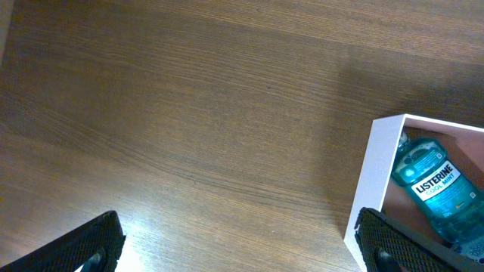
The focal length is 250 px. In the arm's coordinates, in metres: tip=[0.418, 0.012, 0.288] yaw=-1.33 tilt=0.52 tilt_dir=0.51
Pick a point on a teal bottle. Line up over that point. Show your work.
Teal bottle: at (448, 197)
Spot straight below the gripper: (270, 165)
Gap right in the image ~ 0.232 m
Gap up in the image ~ -0.034 m
Image right, in the arm's axes = (cos(yaw), sin(yaw)) = (cos(-1.33), sin(-1.33)) = (0.238, -0.971)
Image up, in the arm's axes = (-sin(yaw), cos(yaw)) = (0.971, 0.238)
Move = gap right * image right + gap up * image up = 0.232 * (0.238, -0.971) + (-0.034) * (0.971, 0.238) = (0.022, -0.233) m
Goal = tip + move = (0.418, 0.012) + (0.022, -0.233) = (0.440, -0.221) m
Length of the move = sqrt(0.022**2 + (-0.233)**2) = 0.234 m
Lined up before the move (within 0.02 m)? 0.234 >= 0.02, so no
